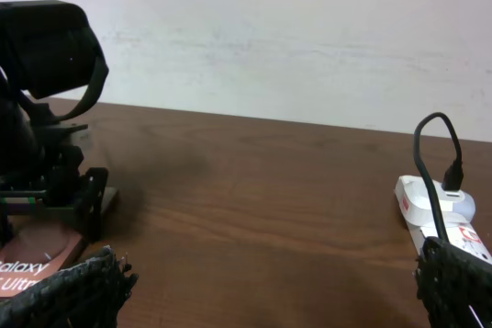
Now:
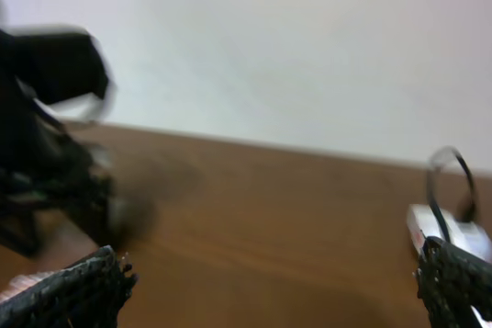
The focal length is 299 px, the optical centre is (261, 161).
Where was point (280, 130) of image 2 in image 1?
[271, 105]
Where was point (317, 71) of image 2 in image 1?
[306, 43]
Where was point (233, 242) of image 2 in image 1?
[227, 215]
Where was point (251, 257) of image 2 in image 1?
[246, 230]
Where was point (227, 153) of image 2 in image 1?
[218, 130]
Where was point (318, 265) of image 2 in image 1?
[310, 235]
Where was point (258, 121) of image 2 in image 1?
[248, 96]
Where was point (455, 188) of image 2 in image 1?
[444, 157]
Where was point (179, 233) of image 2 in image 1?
[174, 210]
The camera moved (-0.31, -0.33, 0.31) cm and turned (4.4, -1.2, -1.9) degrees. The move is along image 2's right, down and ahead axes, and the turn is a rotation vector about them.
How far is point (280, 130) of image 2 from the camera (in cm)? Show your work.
Same point in image 1: (271, 105)
Lens distortion: small
With the camera's turn undone = (271, 105) rotated by (-4.4, 1.2, 1.9) degrees = (279, 129)
Parallax in x = 279 - 280 = -1 px, too small to triangulate
Depth: about 60.1 cm
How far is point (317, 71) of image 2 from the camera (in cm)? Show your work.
Same point in image 1: (306, 43)
Lens distortion: small
With the camera's turn undone = (306, 43) rotated by (-4.4, 1.2, 1.9) degrees = (315, 70)
Parallax in x = 315 - 317 = -2 px, too small to triangulate
Depth: about 53.2 cm
